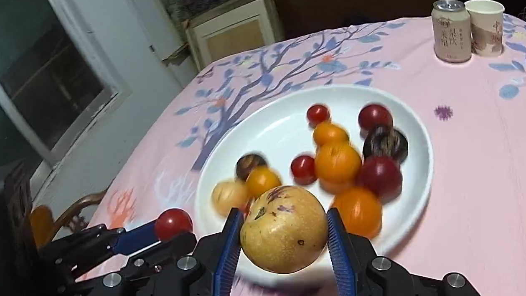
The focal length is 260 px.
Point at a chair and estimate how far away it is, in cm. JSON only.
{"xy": [71, 212], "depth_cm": 65.7}
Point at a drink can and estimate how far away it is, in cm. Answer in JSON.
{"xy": [452, 37], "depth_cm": 29.8}
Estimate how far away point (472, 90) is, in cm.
27.5
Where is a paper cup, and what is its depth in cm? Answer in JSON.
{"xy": [485, 26], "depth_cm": 26.8}
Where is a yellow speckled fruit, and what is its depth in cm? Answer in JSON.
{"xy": [284, 235], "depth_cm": 9.5}
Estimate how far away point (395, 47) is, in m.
0.407
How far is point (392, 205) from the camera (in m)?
0.213
